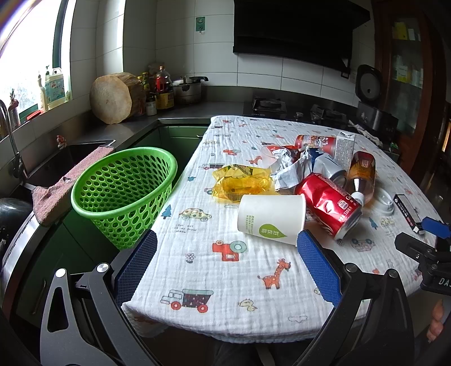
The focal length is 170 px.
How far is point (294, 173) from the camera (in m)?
0.25
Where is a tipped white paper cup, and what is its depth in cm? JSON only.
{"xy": [271, 218], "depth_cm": 20.0}
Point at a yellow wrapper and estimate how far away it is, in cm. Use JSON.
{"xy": [240, 183], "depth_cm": 27.6}
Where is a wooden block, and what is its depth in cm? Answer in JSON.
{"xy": [115, 97], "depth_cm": 70.1}
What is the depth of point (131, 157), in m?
0.44
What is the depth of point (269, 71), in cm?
105.2
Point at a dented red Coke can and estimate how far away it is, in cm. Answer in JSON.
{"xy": [328, 203], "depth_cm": 21.3}
